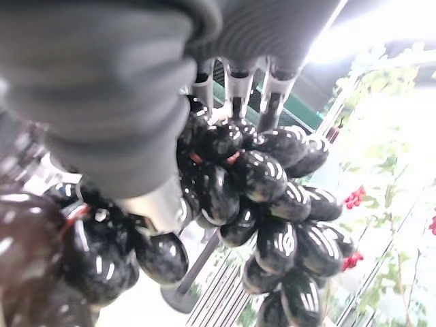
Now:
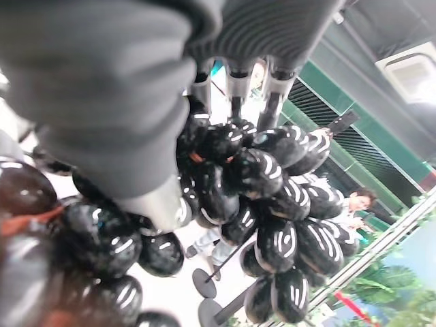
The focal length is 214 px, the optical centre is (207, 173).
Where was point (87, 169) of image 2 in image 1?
on the gripper
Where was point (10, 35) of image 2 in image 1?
on the gripper
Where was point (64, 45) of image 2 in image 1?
on the gripper
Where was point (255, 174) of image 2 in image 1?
moved
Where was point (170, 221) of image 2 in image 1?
on the gripper
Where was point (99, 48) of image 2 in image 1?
on the gripper
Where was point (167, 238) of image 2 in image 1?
on the gripper
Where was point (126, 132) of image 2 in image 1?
on the gripper
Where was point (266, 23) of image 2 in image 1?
on the gripper
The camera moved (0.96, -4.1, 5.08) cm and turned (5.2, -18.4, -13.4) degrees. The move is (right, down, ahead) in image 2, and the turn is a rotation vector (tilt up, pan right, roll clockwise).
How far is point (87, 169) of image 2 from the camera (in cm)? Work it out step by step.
Same point in image 1: it moves with the camera, so can't triangulate
Estimated depth ≈ 6.0 cm
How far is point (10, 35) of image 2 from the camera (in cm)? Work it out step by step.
Same point in image 1: it moves with the camera, so can't triangulate
Estimated depth ≈ 3.8 cm
